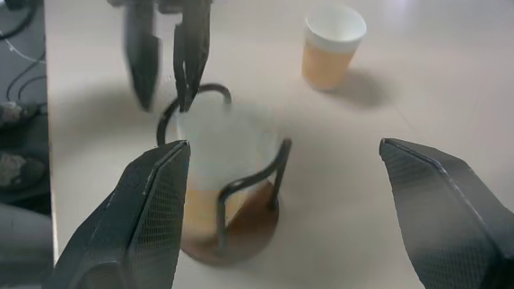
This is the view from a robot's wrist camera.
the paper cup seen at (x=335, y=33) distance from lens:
41.5 centimetres.
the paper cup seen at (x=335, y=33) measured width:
6.0 centimetres.
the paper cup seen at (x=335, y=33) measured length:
9.9 centimetres.
